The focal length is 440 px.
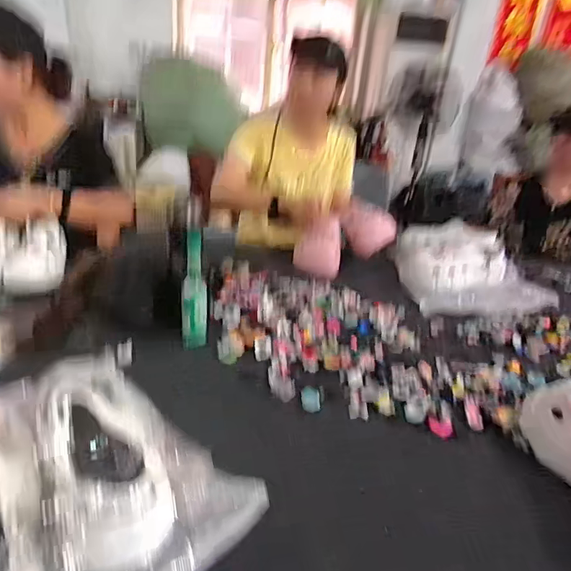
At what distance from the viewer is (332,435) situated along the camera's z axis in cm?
59.1

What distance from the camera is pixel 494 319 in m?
0.926

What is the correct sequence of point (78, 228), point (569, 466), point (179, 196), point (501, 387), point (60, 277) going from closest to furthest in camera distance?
point (569, 466), point (501, 387), point (60, 277), point (78, 228), point (179, 196)

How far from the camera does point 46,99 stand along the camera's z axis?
123.0cm

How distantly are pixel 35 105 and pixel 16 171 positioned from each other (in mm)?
211

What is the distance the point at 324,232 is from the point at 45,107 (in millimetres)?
851

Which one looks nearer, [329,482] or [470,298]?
[329,482]

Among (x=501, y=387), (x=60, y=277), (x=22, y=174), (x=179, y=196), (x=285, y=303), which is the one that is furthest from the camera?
(x=179, y=196)

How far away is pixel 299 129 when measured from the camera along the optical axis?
127.0cm

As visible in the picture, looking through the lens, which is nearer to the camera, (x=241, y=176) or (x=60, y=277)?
(x=60, y=277)

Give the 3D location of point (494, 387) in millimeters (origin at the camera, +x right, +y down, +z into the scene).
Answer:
(321, 157, 670)

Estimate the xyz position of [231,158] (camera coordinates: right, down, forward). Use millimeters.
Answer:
(-160, -372, 1326)

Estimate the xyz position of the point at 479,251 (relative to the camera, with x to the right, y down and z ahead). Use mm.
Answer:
(463, -78, 1059)

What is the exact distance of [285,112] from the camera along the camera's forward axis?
1241mm

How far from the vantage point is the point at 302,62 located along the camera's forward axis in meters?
1.180

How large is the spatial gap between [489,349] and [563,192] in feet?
3.508

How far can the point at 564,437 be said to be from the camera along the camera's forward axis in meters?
0.531

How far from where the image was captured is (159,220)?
2.837 meters

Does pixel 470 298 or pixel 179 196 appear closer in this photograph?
pixel 470 298

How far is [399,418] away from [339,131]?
39.16 inches

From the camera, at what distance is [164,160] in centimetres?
279.7

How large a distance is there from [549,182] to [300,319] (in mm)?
1283

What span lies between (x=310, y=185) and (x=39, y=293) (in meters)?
0.792
